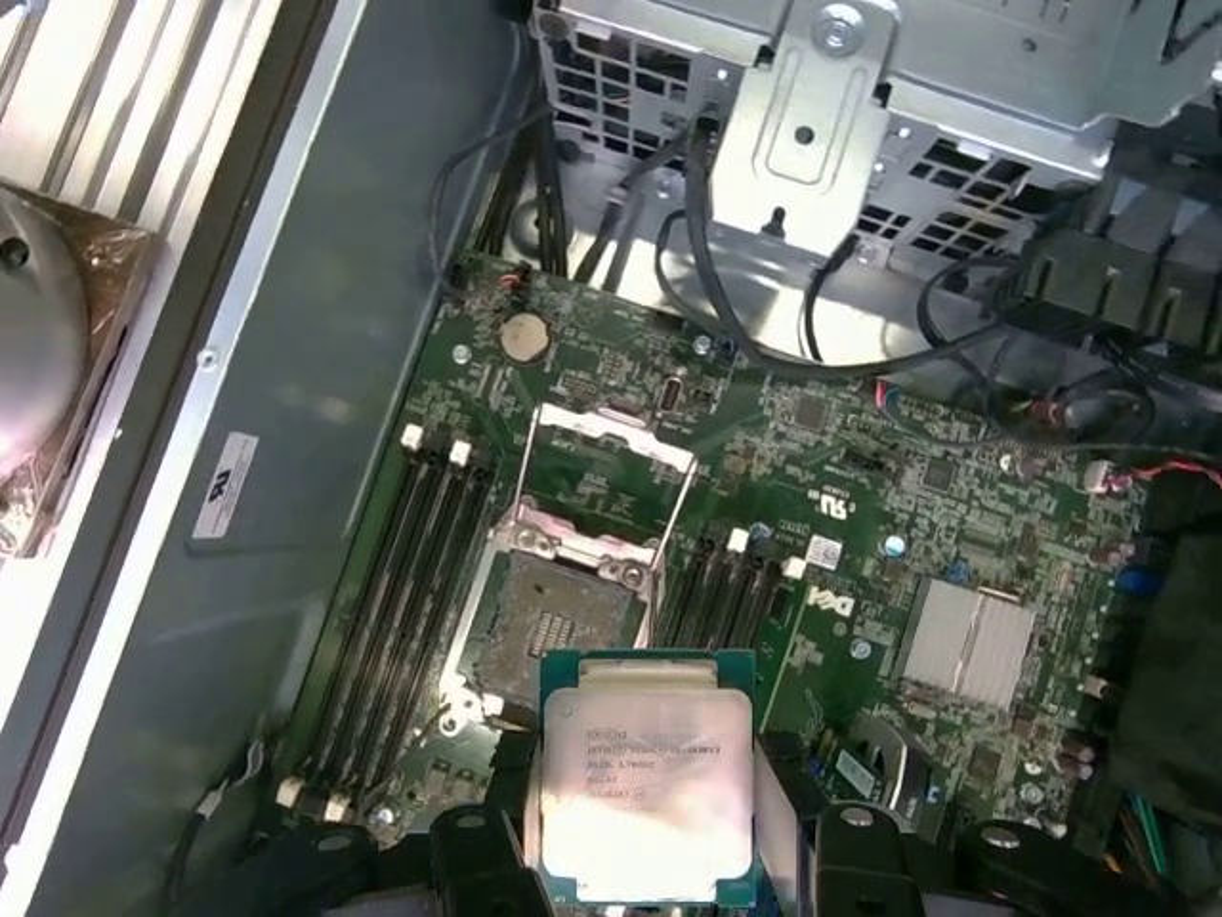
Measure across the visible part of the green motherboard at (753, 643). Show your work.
True size ≈ 29.9 cm
Edge pixels: (365, 513), (1061, 746)
Size in pixels = √((1061 − 365)² + (746 − 513)²) = 734 px
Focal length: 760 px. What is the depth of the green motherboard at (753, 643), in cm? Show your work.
Distance = focal length × true size / size in pixels = 760 × 29.9 / 734 = 31.0 cm
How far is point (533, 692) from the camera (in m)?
0.305
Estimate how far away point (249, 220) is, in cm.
17.1
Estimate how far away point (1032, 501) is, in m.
0.311
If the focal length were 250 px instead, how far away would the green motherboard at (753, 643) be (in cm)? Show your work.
Distance = focal length × true size / size in pixels = 250 × 29.9 / 734 = 10.2 cm
